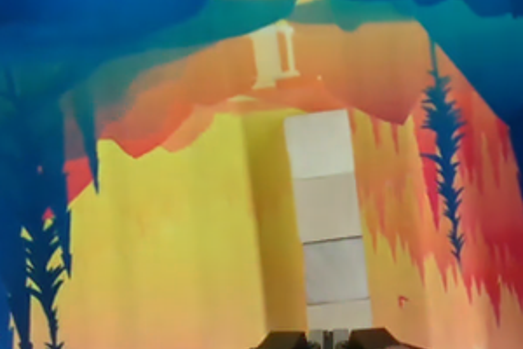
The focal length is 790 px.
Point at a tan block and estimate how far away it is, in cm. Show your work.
Position in the image: (333, 259)
Endpoints: (331, 241), (338, 301)
Span in pixels = √((338 − 331)² + (301 − 241)²) = 60 px
Actual span ≈ 2.8 cm
Distance = focal length × actual span ÷ span in pixels = 790 × 2.8 ÷ 60 = 36.9 cm
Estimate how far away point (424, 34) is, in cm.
38.8
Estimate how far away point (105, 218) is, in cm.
38.6
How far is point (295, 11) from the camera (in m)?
0.385
